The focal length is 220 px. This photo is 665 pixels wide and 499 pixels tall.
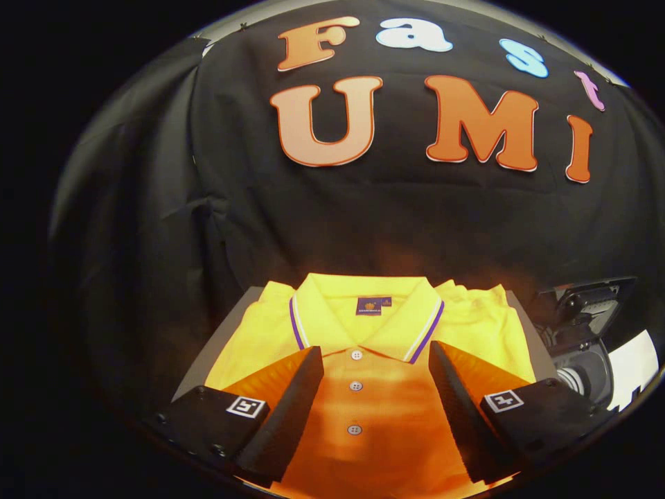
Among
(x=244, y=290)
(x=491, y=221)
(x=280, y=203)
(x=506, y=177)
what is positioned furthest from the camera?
(x=244, y=290)

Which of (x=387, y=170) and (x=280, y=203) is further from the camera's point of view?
(x=280, y=203)

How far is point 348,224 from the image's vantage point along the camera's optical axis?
0.71m

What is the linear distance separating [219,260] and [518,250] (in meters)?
1.13

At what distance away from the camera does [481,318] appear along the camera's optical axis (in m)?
0.20

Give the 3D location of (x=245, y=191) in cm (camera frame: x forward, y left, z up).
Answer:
(73.9, 32.2, 23.5)

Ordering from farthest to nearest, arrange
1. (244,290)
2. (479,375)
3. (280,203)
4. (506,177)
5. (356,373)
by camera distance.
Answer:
(244,290), (280,203), (506,177), (356,373), (479,375)

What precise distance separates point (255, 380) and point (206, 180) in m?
0.81

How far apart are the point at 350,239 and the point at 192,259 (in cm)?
58.1

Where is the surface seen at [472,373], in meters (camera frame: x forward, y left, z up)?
(0.084, -0.071, -0.078)

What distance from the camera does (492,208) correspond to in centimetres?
56.1

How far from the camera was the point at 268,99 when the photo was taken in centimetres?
55.2

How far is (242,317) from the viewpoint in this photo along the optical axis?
0.922 ft

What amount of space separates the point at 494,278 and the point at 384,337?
0.74m

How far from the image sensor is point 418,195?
1.992ft

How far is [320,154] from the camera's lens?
2.031ft

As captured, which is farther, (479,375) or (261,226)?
(261,226)

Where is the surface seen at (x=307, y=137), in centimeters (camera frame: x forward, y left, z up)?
(59.9, 9.4, 38.8)

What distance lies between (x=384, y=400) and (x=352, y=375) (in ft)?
0.13

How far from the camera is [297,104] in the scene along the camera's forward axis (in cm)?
54.7

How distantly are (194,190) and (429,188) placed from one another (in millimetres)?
794

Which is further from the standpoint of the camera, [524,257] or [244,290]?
[244,290]

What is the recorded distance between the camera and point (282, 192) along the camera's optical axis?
719 mm
